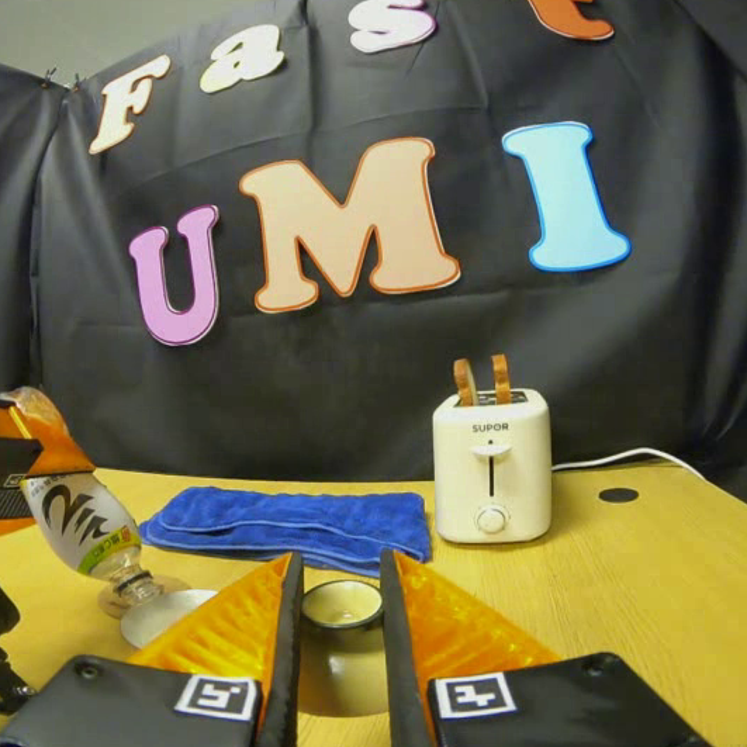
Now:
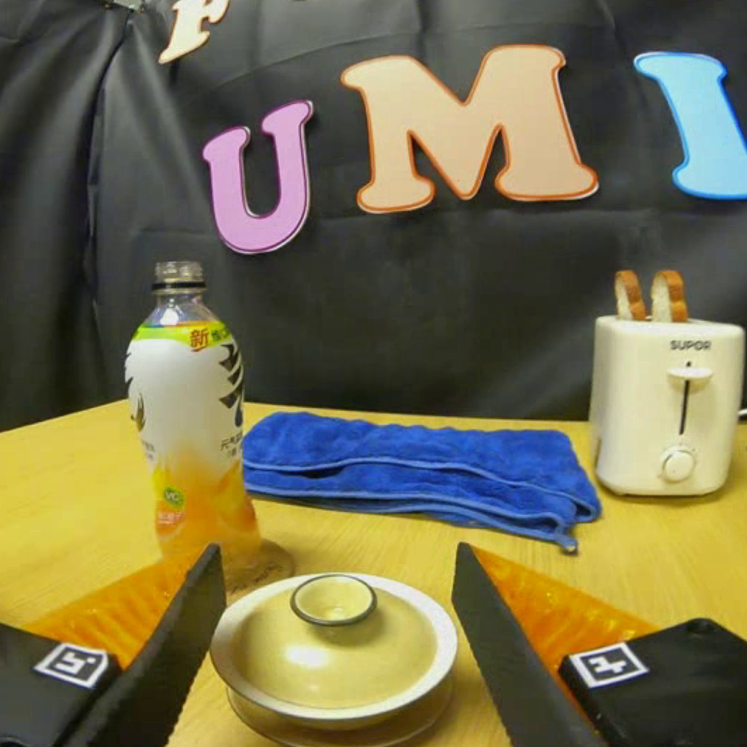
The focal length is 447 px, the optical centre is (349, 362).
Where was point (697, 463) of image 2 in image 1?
[509, 517]
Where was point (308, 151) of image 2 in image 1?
[215, 252]
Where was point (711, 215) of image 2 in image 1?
[567, 287]
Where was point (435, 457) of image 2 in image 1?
[300, 519]
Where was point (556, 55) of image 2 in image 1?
[427, 146]
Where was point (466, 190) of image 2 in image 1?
[345, 288]
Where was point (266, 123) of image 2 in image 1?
[180, 225]
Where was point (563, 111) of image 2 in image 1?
[430, 205]
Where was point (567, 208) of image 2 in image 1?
[433, 296]
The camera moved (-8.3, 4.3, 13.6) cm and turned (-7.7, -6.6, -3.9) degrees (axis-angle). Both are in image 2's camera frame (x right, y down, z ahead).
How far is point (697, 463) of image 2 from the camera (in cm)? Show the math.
Match in image 1: (509, 517)
Lens distortion: too large to triangulate
Depth ≈ 28.8 cm
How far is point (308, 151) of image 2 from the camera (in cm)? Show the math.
Match in image 1: (215, 252)
Lens distortion: too large to triangulate
Depth ≈ 73.4 cm
